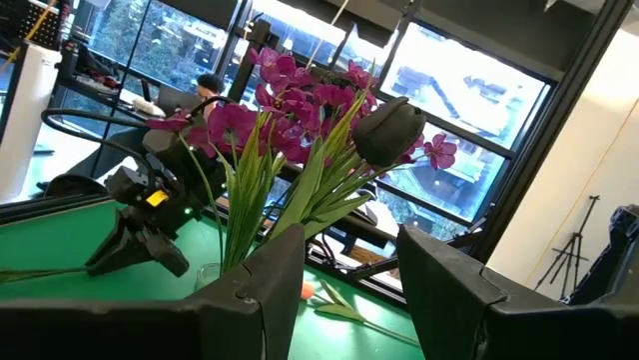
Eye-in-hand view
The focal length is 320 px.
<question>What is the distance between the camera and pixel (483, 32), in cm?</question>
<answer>approximately 328.9 cm</answer>
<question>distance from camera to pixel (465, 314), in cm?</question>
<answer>approximately 6.4 cm</answer>
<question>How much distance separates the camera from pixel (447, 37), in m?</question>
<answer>approximately 3.352 m</answer>
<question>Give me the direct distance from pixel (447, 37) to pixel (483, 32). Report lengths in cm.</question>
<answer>approximately 35.4 cm</answer>
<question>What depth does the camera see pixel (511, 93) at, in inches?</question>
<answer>approximately 135.5 in</answer>
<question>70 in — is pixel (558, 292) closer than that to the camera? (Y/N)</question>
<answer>N</answer>
